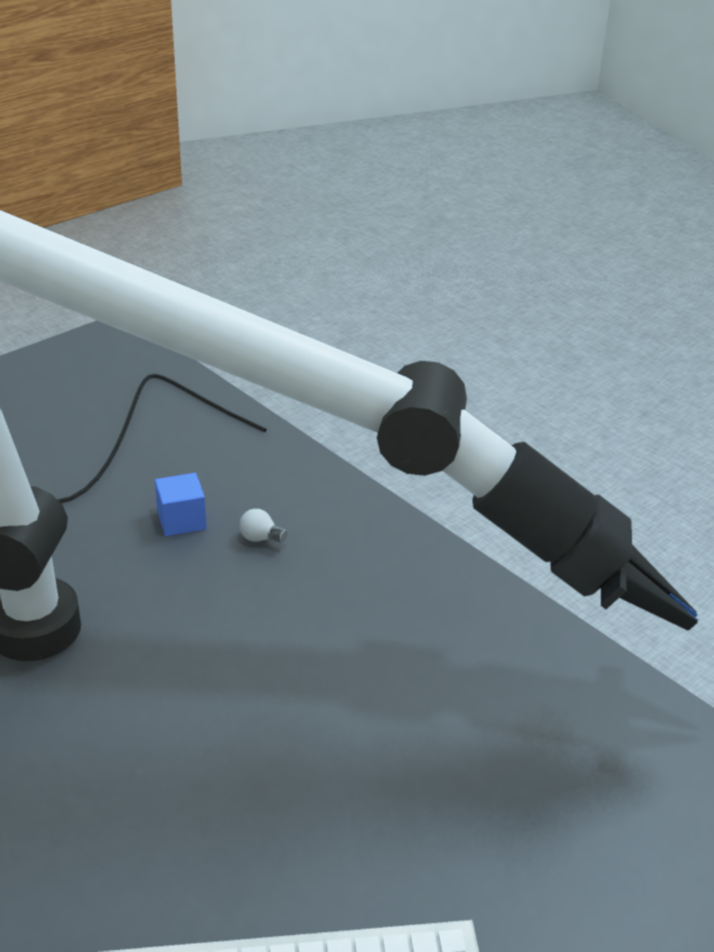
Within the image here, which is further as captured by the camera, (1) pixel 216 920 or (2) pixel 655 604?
(2) pixel 655 604

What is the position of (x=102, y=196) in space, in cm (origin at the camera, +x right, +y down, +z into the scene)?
(-75.6, -83.0, 363.5)

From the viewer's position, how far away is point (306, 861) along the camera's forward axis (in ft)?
2.921

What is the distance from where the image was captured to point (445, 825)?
92.0 cm

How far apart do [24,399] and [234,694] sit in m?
0.517

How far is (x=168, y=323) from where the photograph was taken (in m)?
0.855

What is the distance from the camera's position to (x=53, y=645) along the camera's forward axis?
3.407 feet

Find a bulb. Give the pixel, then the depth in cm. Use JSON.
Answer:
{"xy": [260, 527], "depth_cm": 116.1}

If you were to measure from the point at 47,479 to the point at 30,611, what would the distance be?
25.2 cm

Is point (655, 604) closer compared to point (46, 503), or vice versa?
point (655, 604)

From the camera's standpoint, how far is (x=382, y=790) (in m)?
0.944

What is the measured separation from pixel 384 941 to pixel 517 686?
0.279 m

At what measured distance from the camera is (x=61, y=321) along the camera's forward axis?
312.0cm

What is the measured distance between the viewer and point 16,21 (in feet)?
10.496

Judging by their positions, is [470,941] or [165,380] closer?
[470,941]

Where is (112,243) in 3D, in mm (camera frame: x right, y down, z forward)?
(-698, -664, 3485)

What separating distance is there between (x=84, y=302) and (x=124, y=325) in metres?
0.031

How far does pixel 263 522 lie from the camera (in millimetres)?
1162
